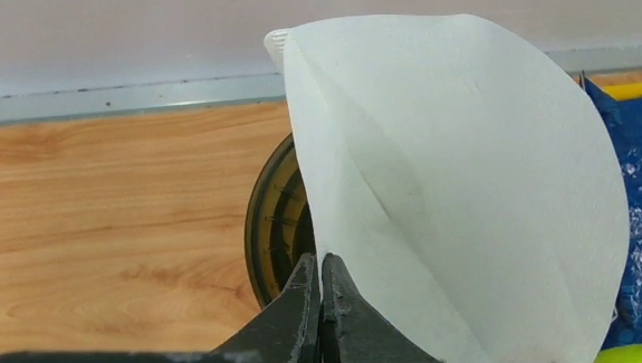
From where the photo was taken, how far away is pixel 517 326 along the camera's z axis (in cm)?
15.1

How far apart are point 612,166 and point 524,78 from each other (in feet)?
0.140

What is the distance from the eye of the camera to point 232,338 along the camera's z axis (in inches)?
3.26

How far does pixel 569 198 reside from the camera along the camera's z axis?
158 millimetres

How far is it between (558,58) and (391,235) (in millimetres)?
383

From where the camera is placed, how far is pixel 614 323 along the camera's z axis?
0.293 meters

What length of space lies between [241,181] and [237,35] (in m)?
0.112

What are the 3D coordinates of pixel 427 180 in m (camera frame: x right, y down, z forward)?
(0.034, 0.000, 0.154)

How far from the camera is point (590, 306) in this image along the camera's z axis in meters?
0.154

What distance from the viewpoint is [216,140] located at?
0.397 m

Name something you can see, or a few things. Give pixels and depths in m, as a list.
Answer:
- dripper (271, 229): 0.168 m

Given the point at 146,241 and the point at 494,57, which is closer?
the point at 494,57

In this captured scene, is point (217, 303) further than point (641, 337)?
Yes

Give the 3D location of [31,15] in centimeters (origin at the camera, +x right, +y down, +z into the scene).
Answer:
(-18.8, -10.8, 31.8)

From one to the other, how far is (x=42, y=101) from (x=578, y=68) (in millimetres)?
475

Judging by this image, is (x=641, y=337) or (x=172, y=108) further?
(x=172, y=108)

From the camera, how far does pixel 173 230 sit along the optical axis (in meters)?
0.374

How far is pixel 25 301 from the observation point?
352mm
